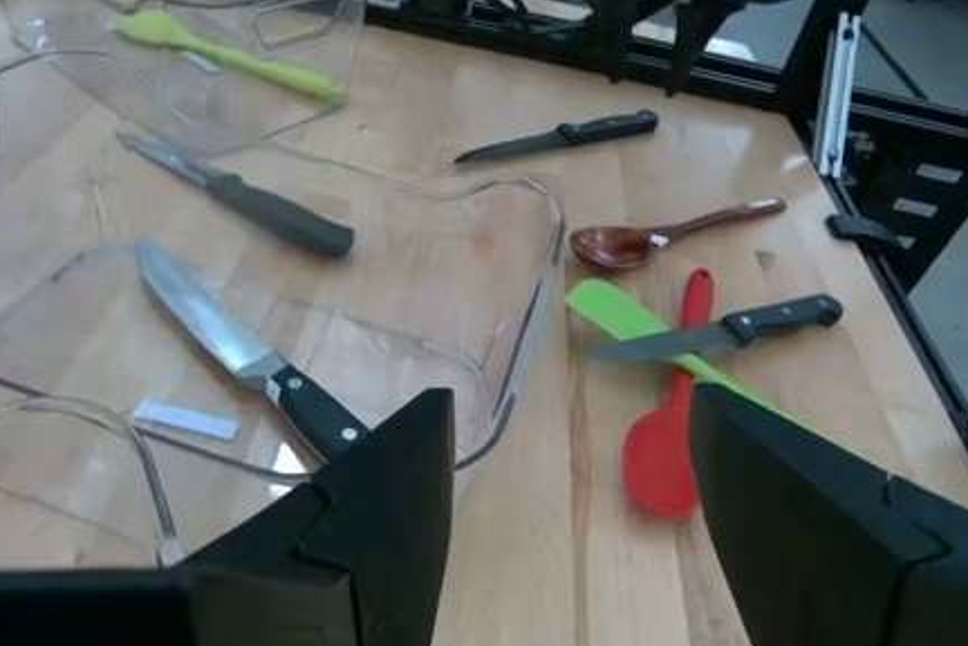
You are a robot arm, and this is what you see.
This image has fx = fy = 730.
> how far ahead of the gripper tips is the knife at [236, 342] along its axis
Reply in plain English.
The knife at [236, 342] lies ahead of the gripper tips, along the gripper axis, by 0.205 metres.
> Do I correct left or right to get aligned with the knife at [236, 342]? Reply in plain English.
To reach the knife at [236, 342], the hand has to go left.
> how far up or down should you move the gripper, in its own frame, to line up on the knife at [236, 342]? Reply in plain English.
In the gripper's frame, the vertical correction needed to align with the knife at [236, 342] is 0.083 metres down.
